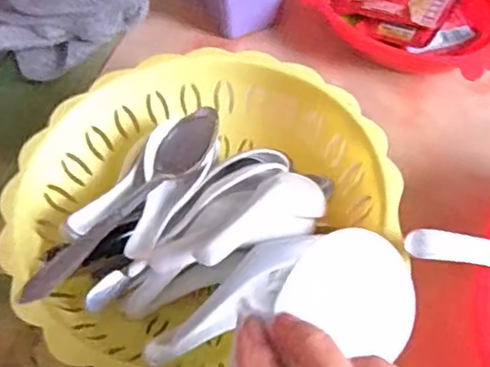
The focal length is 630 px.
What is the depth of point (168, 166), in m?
0.403
